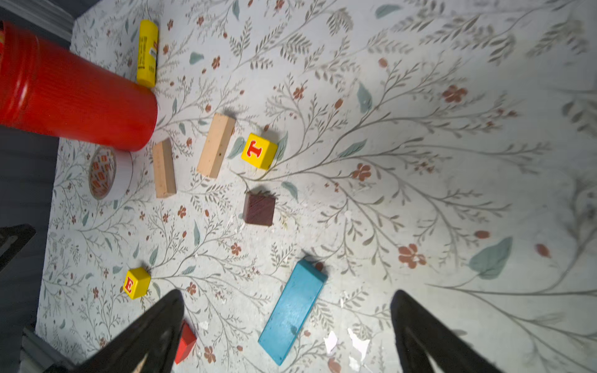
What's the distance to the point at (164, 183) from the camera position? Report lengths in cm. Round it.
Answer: Approx. 30 cm.
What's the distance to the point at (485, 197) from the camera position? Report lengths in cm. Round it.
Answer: Approx. 15 cm.
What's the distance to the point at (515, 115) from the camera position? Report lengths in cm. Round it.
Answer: Approx. 15 cm.
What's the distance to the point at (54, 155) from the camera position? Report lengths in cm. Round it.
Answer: Approx. 56 cm.
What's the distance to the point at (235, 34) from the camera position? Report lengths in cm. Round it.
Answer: Approx. 28 cm.
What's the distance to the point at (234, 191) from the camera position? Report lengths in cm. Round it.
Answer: Approx. 26 cm.
